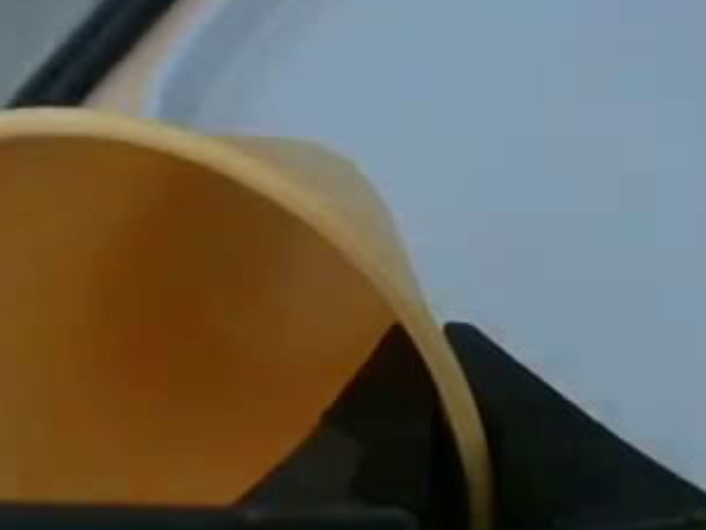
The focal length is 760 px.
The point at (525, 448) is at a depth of 2.7 inches.
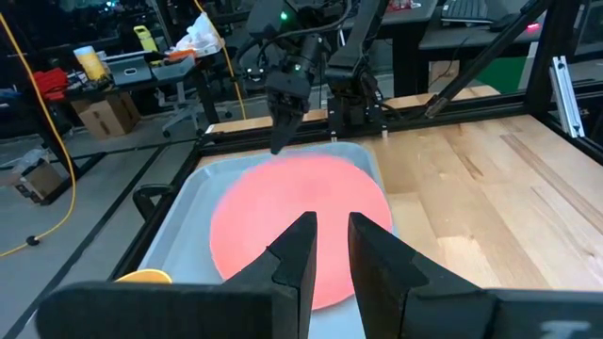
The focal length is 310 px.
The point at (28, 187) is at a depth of 90.4 inches.
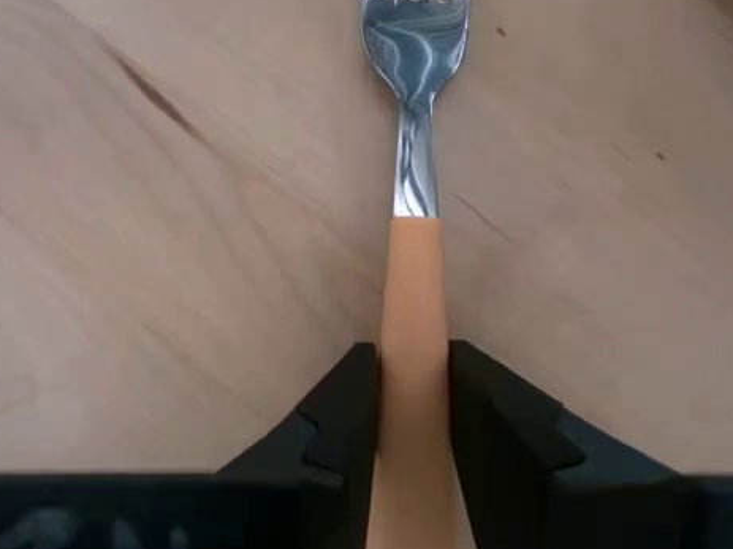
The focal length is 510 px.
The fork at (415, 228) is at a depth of 4.0 inches.
